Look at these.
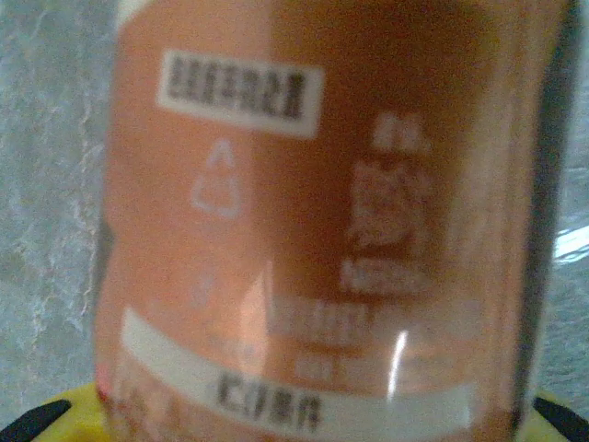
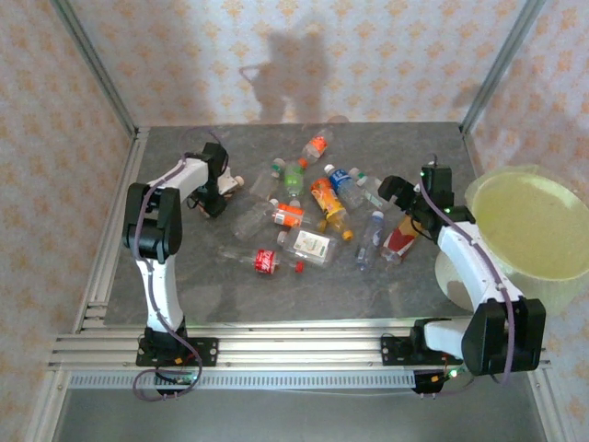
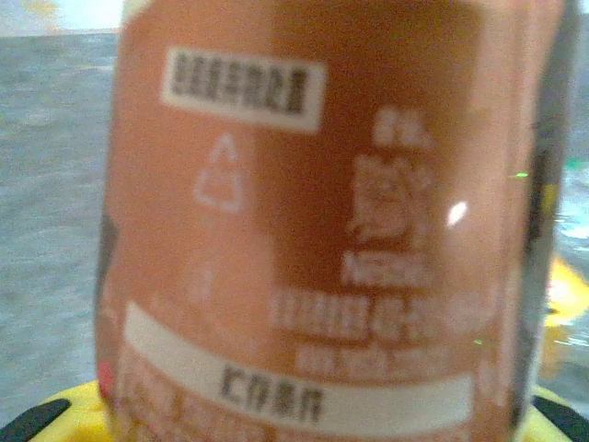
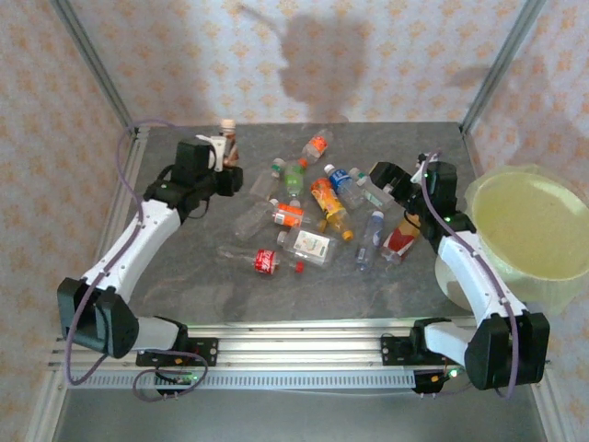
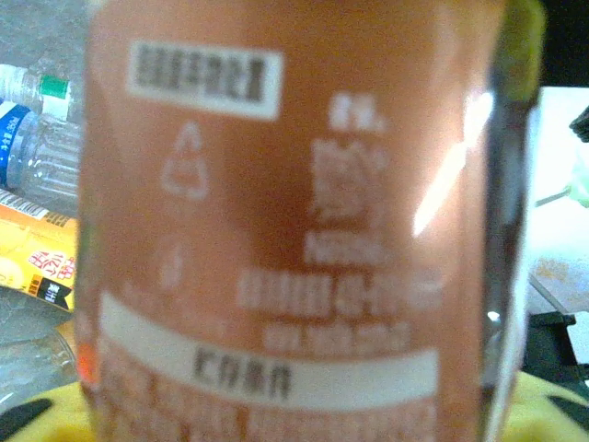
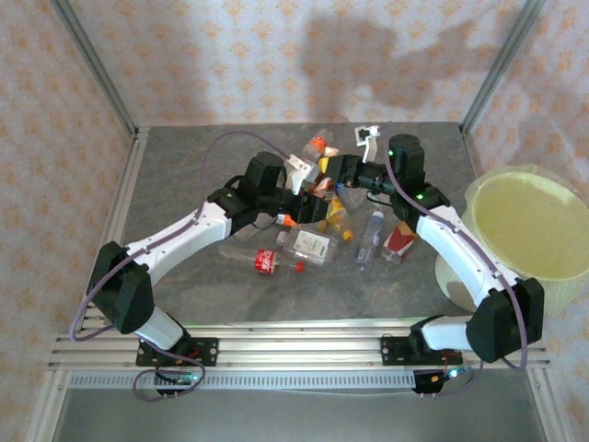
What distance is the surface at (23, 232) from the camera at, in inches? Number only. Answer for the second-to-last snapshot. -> 8.8
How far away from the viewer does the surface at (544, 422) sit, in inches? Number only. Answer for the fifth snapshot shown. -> 2.1
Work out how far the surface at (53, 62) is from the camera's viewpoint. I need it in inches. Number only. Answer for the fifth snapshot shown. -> 14.0
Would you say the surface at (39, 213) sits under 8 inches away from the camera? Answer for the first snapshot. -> yep
